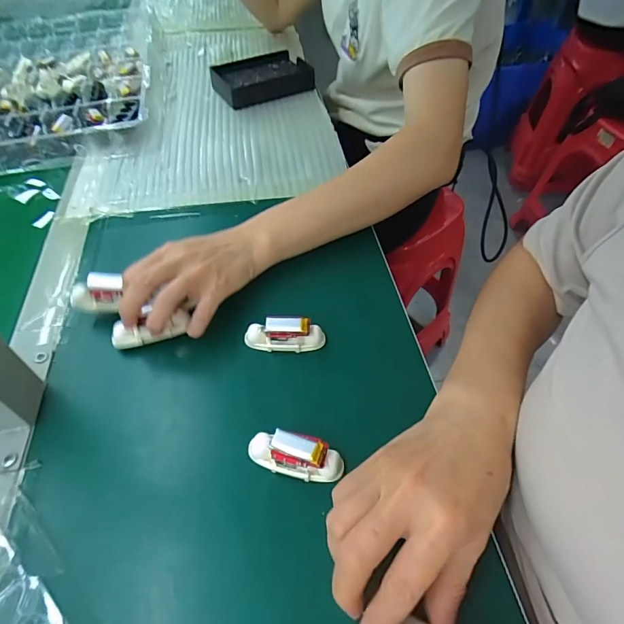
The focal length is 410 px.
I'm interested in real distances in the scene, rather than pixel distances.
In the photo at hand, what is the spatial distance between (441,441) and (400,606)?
84 millimetres

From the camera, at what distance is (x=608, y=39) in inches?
52.45

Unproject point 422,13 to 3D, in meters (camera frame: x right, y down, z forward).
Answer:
(0.112, -0.301, 0.418)

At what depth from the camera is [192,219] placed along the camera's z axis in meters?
0.45

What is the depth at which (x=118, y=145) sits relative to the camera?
1.736ft

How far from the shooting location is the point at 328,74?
74.5 cm

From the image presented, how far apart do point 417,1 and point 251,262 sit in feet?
1.06

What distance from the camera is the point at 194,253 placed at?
33.6 centimetres

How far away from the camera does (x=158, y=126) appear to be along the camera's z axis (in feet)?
1.78

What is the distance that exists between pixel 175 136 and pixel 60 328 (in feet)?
1.02

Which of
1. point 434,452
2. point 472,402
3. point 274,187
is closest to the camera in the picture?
point 434,452

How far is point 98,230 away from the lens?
1.443ft

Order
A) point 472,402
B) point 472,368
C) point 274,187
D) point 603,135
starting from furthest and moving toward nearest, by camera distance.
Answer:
point 603,135 → point 274,187 → point 472,368 → point 472,402

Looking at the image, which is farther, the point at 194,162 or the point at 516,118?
the point at 516,118

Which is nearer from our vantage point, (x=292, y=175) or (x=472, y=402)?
(x=472, y=402)

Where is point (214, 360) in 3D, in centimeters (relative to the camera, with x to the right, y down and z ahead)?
(-8.3, 4.2, 35.4)

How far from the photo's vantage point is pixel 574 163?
58.72 inches

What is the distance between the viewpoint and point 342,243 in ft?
1.35

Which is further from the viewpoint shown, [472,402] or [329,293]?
[329,293]

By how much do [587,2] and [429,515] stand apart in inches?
71.44

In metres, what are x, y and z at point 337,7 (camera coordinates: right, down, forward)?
(0.036, -0.433, 0.589)

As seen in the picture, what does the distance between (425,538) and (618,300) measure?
0.492 feet

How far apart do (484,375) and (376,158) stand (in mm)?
221
